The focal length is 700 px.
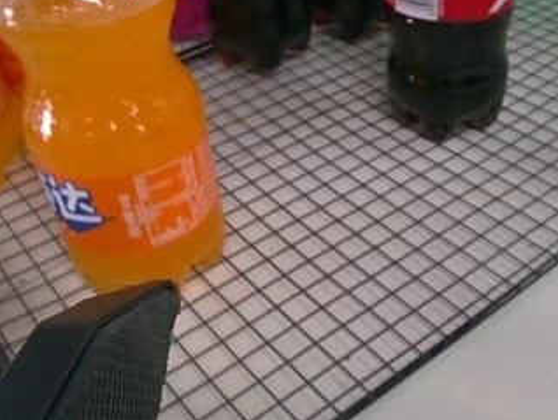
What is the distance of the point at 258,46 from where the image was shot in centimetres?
38.3

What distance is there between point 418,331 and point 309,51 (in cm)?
22.1

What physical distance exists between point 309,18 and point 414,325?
214 mm

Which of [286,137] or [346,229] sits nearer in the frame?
[346,229]

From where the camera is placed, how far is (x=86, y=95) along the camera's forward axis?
8.67 inches

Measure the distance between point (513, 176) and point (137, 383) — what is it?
0.841 ft

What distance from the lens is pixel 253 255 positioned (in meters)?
0.290

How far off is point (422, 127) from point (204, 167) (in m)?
0.139

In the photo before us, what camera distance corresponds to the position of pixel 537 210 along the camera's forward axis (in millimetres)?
290

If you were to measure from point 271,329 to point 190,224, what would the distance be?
49 mm

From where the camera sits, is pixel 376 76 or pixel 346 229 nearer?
pixel 346 229

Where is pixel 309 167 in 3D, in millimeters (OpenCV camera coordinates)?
(15, -20, 331)

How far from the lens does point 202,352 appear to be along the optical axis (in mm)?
253

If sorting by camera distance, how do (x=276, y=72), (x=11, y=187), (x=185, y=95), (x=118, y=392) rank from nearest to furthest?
(x=118, y=392), (x=185, y=95), (x=11, y=187), (x=276, y=72)

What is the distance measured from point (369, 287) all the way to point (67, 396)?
0.673ft

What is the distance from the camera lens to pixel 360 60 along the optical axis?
403 millimetres

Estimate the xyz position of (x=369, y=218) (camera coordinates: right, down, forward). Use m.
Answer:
(0.039, 0.004, 0.298)

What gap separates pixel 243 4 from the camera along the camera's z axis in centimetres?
36.9

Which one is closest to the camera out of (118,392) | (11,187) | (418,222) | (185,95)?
(118,392)

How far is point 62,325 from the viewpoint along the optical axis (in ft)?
0.269

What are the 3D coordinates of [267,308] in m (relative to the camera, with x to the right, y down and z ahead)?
(-0.004, 0.038, 0.266)

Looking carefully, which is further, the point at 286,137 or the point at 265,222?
the point at 286,137

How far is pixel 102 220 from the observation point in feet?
0.797
